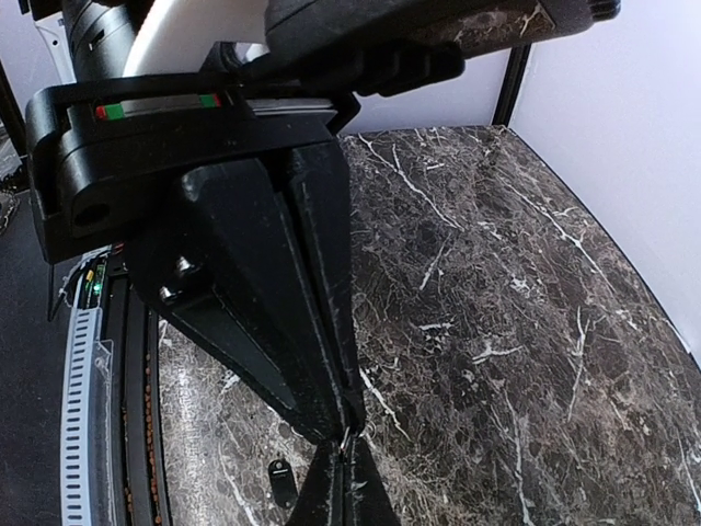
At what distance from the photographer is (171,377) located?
14.37 inches

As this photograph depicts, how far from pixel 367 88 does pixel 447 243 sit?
0.464 metres

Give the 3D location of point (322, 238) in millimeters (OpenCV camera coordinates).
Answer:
(-4, -6, 92)

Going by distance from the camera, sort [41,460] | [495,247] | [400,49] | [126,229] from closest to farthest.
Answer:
[400,49] < [126,229] < [41,460] < [495,247]

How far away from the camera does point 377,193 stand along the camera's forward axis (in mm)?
568

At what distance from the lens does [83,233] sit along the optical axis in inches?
2.67

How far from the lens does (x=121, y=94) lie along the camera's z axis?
6.5 centimetres

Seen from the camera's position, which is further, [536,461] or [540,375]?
[540,375]

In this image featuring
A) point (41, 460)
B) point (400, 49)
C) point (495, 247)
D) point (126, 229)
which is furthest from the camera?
point (495, 247)

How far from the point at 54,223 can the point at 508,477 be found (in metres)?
0.400

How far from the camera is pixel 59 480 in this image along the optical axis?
27.0 cm

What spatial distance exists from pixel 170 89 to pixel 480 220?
20.86 inches

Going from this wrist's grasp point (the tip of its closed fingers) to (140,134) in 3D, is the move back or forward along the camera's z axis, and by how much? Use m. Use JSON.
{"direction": "back", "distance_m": 0.028}

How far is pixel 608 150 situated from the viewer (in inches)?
20.78

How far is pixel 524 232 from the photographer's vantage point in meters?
0.528

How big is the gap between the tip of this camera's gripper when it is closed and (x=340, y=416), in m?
0.012

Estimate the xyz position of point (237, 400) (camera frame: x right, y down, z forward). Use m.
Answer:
(-0.105, 0.139, 0.355)

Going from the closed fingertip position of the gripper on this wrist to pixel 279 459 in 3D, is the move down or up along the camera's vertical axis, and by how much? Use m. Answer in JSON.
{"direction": "down", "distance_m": 0.133}

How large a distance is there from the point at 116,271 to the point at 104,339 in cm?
10.2

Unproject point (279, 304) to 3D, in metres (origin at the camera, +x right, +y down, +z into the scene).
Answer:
(-0.013, 0.009, 0.082)

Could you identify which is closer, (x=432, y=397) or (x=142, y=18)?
(x=142, y=18)

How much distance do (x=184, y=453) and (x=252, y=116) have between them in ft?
1.128

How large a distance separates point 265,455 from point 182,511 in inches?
3.96

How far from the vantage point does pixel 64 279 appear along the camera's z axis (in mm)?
433

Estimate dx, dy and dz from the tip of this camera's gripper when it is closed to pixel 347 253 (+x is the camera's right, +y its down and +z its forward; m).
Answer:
(0.002, -0.055, 0.005)

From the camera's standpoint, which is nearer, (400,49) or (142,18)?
(400,49)

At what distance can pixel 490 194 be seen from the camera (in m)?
0.583
